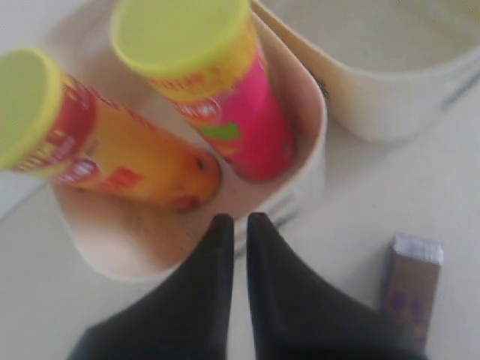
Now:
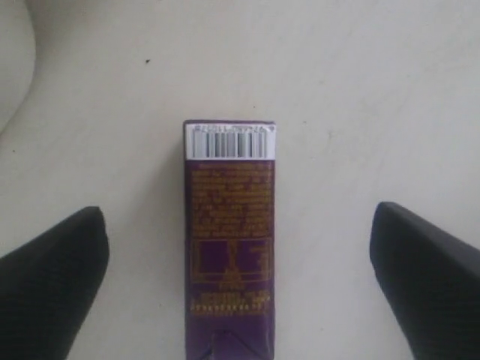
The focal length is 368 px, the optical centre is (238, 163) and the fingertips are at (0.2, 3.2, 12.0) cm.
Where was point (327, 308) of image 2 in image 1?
out of view
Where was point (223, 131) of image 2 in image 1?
[415, 242]
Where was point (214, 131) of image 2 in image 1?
[411, 241]
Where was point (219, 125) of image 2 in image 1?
[413, 239]
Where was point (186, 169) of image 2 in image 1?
[392, 255]
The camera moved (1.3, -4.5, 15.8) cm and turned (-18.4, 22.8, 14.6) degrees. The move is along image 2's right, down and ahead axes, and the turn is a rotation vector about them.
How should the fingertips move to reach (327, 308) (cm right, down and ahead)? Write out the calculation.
Match in image 1: out of view, so can't triangulate
Depth ~ 18.4 cm
Right of the camera = (x - centre x) * depth / focal length = (327 - 238) * 18.4 / 368 = 4.5 cm
Down from the camera = (y - centre y) * depth / focal length = (308 - 163) * 18.4 / 368 = 7.2 cm
Offset = (right, down, depth) - fingertips = (4.5, 7.2, 18.4) - (0.2, 3.2, 12.0) = (4.3, 4.0, 6.4) cm
Would the fingertips close on that exact spot? no
